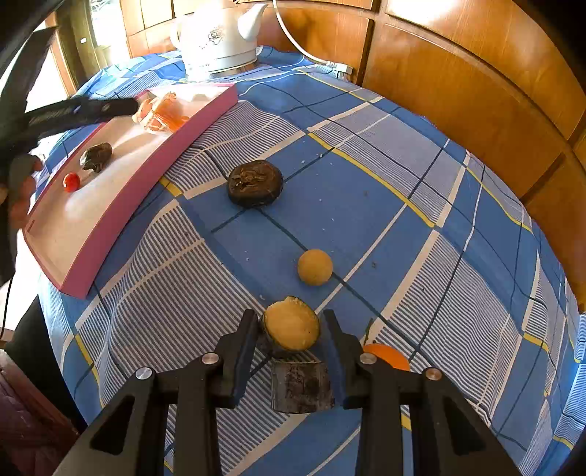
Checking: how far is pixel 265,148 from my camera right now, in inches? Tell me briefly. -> The depth of pixel 265,148 is 8.3in.
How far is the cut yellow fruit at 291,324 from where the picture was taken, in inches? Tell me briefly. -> Relative to the camera, the cut yellow fruit at 291,324 sits at a depth of 4.6in.
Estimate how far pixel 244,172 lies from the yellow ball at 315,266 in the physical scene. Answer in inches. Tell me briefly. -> Between the yellow ball at 315,266 and pixel 244,172, the distance is 3.7in.
